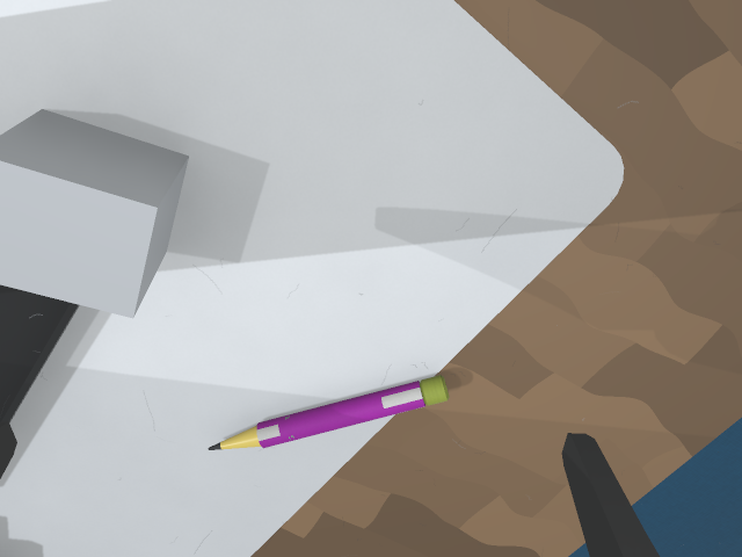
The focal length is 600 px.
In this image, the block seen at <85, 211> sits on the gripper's left.
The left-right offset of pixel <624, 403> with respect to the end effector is 11.1 cm to the right.
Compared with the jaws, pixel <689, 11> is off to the right.
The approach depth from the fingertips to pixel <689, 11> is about 11.0 cm.
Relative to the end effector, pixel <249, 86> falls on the left.
